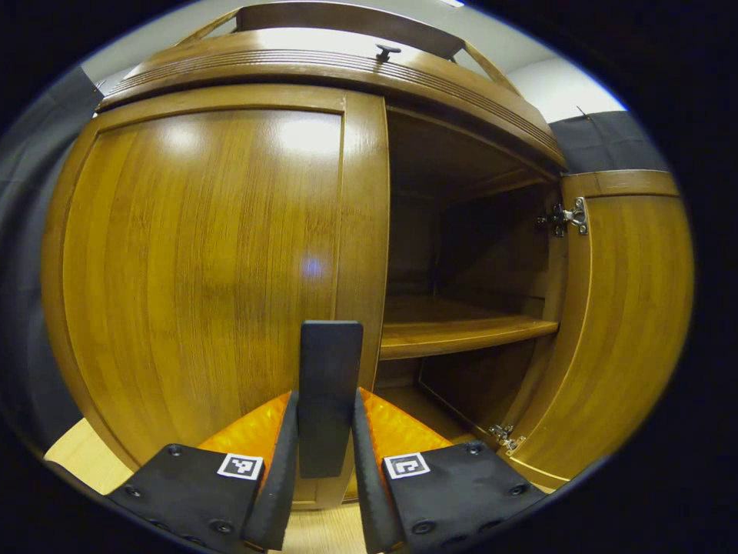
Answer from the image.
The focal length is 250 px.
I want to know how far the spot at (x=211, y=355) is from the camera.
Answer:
Approximately 12.2 centimetres
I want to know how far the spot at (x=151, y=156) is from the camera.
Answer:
Approximately 9.3 centimetres
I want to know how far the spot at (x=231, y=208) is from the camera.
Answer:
Approximately 12.2 centimetres
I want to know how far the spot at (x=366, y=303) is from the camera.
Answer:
Approximately 15.7 centimetres
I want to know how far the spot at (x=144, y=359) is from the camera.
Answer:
Approximately 10.3 centimetres
